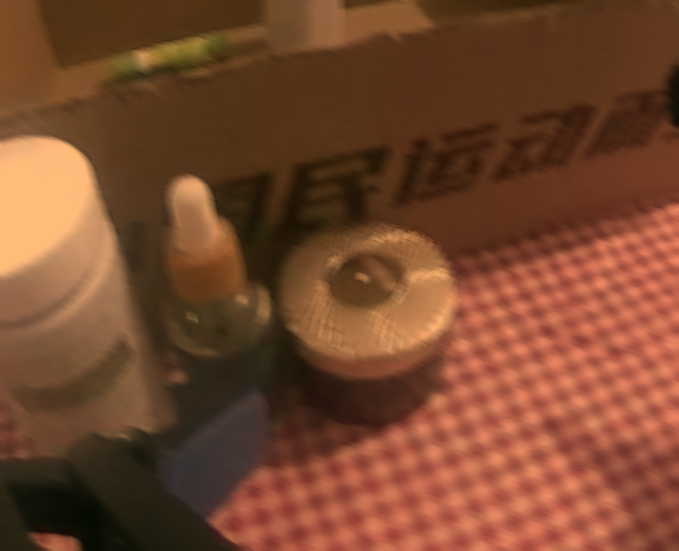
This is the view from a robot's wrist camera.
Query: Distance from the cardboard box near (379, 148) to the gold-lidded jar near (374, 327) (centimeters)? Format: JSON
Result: {"value_cm": 5.7}
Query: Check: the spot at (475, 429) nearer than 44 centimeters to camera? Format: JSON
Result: {"value": true}
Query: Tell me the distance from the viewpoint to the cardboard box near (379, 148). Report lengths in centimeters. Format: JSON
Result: {"value_cm": 23.4}
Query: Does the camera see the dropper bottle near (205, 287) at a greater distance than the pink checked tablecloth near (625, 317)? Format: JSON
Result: {"value": false}
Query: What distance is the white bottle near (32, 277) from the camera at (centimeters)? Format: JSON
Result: {"value_cm": 16.0}
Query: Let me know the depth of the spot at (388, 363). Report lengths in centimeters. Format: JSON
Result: {"value_cm": 21.9}
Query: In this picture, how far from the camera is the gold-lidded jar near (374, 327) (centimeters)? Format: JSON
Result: {"value_cm": 22.1}
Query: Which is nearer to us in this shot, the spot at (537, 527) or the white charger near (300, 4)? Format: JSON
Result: {"value": "spot at (537, 527)"}
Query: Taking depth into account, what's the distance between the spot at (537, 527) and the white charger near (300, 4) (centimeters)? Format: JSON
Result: {"value_cm": 26.1}
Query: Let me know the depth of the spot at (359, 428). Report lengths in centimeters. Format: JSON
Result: {"value_cm": 24.5}
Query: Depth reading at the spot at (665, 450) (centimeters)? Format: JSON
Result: {"value_cm": 23.1}
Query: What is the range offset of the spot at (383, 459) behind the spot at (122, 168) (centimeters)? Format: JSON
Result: {"value_cm": 3.1}
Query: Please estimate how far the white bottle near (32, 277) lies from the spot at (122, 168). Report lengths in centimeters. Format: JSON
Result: {"value_cm": 5.6}
